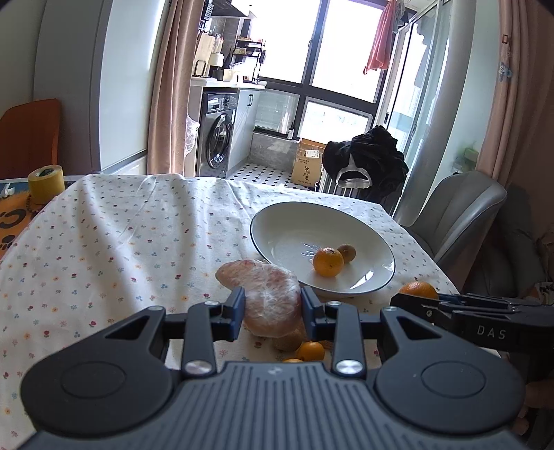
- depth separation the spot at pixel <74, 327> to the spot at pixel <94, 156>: 23.5 in
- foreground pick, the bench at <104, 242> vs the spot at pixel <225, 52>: The bench at <104, 242>
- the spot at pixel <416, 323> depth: 3.1 in
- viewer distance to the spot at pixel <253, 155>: 114.0 in
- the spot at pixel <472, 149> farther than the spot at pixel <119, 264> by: 30.2 in
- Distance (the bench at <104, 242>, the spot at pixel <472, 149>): 61.0 in
